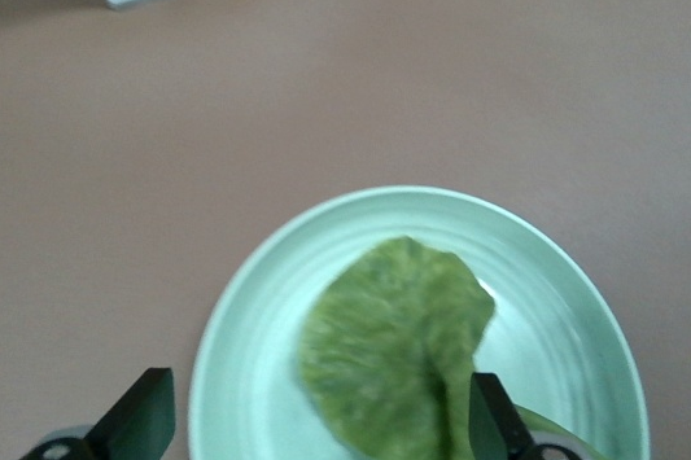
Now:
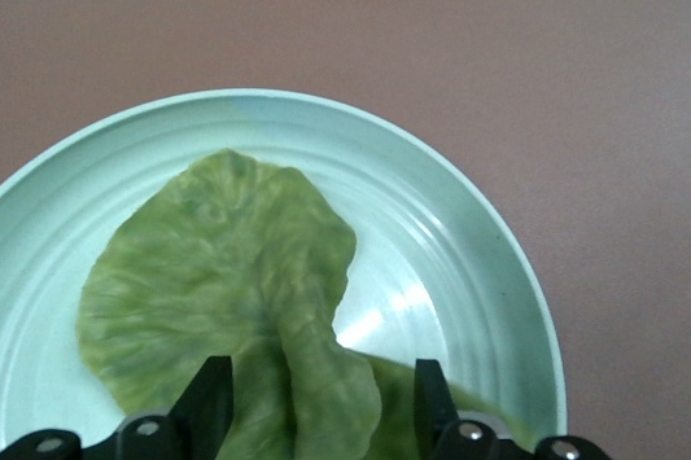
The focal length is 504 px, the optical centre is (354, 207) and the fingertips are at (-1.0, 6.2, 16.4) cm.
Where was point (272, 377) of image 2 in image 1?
[433, 409]
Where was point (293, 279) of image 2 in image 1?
[461, 341]
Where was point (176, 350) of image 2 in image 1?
[360, 379]
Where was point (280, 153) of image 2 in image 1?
[432, 232]
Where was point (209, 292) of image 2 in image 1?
[384, 339]
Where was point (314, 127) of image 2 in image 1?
[459, 215]
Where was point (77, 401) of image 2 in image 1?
[297, 403]
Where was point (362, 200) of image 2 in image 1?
[493, 273]
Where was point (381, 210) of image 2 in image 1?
[507, 282]
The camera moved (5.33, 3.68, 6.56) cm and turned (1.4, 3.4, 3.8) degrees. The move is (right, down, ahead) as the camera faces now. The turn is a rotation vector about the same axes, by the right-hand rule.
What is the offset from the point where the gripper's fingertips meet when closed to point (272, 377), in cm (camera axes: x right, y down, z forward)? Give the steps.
In image 1: (433, 409)
Lens distortion: small
Without the rotation = (433, 409) rotated by (-1.4, -3.4, -3.8) degrees = (417, 417)
Disparity in x = 417 − 272 = 145 px
Pixels from centre = 417 − 354 = 63 px
Depth = (focal length × move right − pixels from centre × move ahead) ÷ disparity = (504 × 5.33 − 63 × 6.56) ÷ 145 = (2686.32 − 413.28) ÷ 145 = 2273.04 ÷ 145 = 15.7 cm
Right of the camera = (x − centre x) × depth ÷ focal length = (272 − 354) × 15.7 ÷ 504 = -2.6 cm
Down from the camera = (y − centre y) × depth ÷ focal length = (377 − 207) × 15.7 ÷ 504 = 5.3 cm
From the fingertips = (right, down, depth) − fingertips = (-2.6, 5.3, 15.7) − (-1.0, 6.2, 16.4) = (-1.6, -0.9, -0.7) cm
If I closed now, would that point be between the fingertips? yes
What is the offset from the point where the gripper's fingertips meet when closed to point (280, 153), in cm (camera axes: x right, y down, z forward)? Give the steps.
In image 1: (432, 232)
Lens distortion: small
Without the rotation = (432, 232) rotated by (-1.4, -3.4, -3.8) degrees = (404, 240)
Disparity in x = 404 − 280 = 124 px
Pixels from centre = 404 − 354 = 50 px
Depth = (focal length × move right − pixels from centre × move ahead) ÷ disparity = (504 × 5.33 − 50 × 6.56) ÷ 124 = (2686.32 − 328) ÷ 124 = 2358.32 ÷ 124 = 19.0 cm
Right of the camera = (x − centre x) × depth ÷ focal length = (280 − 354) × 19.0 ÷ 504 = -2.8 cm
Down from the camera = (y − centre y) × depth ÷ focal length = (153 − 207) × 19.0 ÷ 504 = -2.0 cm
From the fingertips = (right, down, depth) − fingertips = (-2.8, -2.0, 19.0) − (-1.0, 6.2, 16.4) = (-1.8, -8.2, 2.6) cm
If I closed now, would that point be between the fingertips? no
